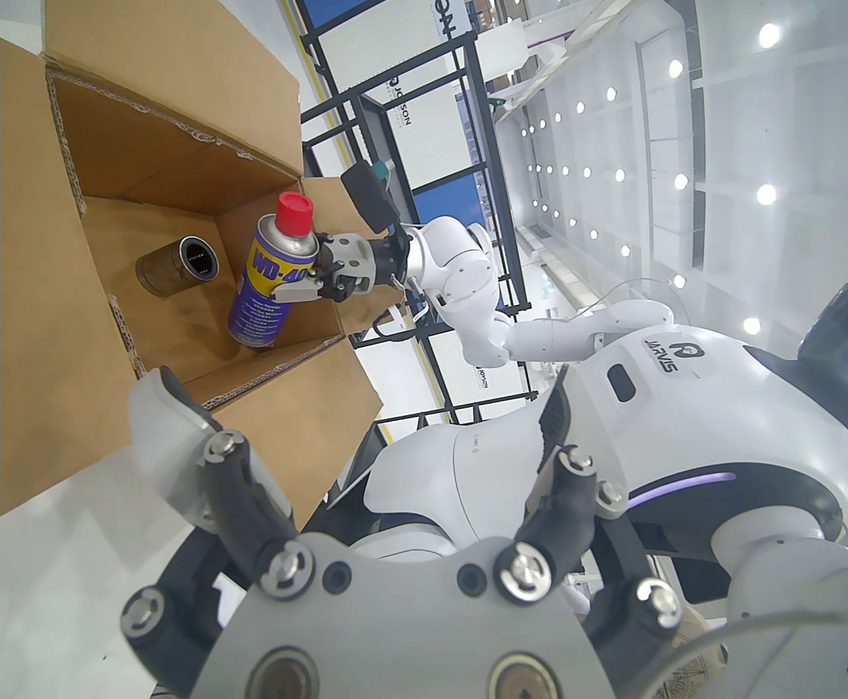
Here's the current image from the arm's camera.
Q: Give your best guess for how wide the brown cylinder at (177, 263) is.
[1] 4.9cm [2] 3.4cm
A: [1]
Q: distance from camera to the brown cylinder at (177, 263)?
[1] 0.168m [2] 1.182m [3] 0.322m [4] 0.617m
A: [3]
